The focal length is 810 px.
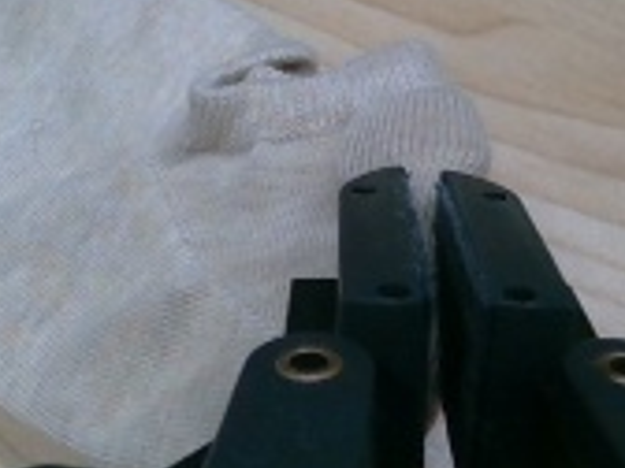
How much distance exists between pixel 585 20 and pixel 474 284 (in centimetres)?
12.3

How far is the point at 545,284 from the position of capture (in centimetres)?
7.7

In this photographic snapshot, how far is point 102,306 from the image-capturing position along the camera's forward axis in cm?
11.5

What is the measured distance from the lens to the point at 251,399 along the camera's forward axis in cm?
6.6

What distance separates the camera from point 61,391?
4.31 inches

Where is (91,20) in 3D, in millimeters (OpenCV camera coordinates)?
(-42, -41, 158)

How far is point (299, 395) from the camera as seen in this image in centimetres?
6.6

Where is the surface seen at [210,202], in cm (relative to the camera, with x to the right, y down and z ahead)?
(-1.5, -0.5, 12.2)

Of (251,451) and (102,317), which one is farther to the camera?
(102,317)

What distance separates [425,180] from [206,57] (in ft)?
0.177

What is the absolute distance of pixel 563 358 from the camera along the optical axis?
2.79 inches

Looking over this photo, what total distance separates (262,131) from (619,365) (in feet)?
0.224

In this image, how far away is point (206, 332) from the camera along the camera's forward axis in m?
0.111

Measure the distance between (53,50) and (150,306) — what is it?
67 mm

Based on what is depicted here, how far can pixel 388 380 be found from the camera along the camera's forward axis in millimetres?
75

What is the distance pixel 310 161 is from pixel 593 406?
2.51 inches

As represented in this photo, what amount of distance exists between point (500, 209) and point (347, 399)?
3.5cm

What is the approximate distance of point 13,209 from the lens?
5.13 inches

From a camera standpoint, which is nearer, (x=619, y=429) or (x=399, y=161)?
(x=619, y=429)

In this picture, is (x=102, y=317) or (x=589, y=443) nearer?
(x=589, y=443)

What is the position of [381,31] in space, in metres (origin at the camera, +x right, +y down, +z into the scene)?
(0.016, -0.045, 0.178)
